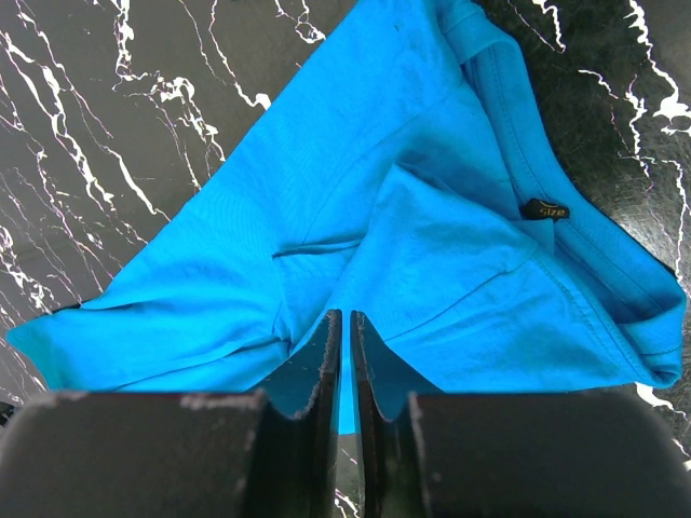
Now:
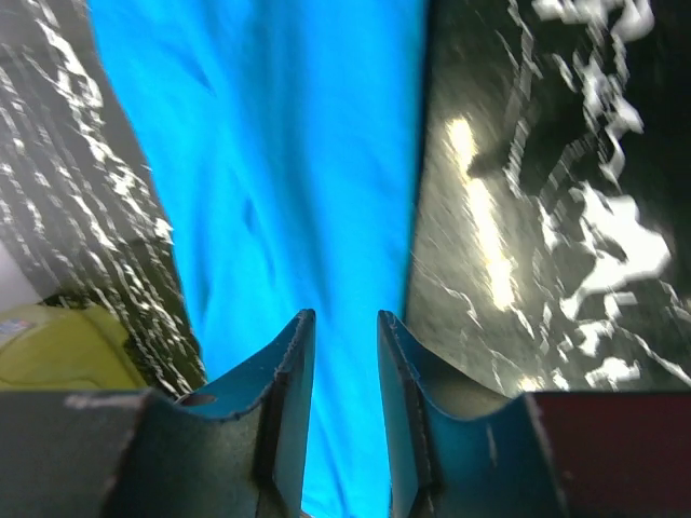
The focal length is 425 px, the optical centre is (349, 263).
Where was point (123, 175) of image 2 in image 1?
[37, 290]
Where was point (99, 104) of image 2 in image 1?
[13, 243]
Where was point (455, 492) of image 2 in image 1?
on the gripper
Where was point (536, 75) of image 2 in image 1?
[177, 128]
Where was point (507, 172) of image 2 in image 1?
[193, 180]
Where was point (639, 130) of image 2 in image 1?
[219, 134]
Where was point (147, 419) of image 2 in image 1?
on the gripper
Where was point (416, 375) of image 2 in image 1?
on the gripper
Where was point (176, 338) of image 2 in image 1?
hidden
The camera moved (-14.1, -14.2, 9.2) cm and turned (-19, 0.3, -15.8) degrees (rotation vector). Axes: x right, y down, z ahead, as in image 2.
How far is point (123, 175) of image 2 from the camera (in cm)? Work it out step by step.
Match in image 1: (37, 290)
Lens distortion: small
With the camera's turn undone = (37, 290) rotated by (19, -0.3, 15.8) degrees = (36, 53)
Disparity in y = 53 - 175 = -122 px
Pixels from centre = 53 - 263 = -210 px
Depth = (focal length * move down - pixels from centre * move ahead) / disparity = (425 * (-14.2) - (-210) * 9.2) / (-122) = (-6035 - (-1932)) / (-122) = -4103 / (-122) = 33.6 cm
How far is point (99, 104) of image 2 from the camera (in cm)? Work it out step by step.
Match in image 1: (13, 243)
Lens distortion: small
With the camera's turn undone = (13, 243) rotated by (19, -0.3, 15.8) degrees = (11, -11)
Disparity in y = -11 - 104 = -115 px
Pixels from centre = -11 - 263 = -274 px
Depth = (focal length * move down - pixels from centre * move ahead) / disparity = (425 * (-14.2) - (-274) * 9.2) / (-115) = (-6035 - (-2520.8)) / (-115) = -3514.2 / (-115) = 30.6 cm
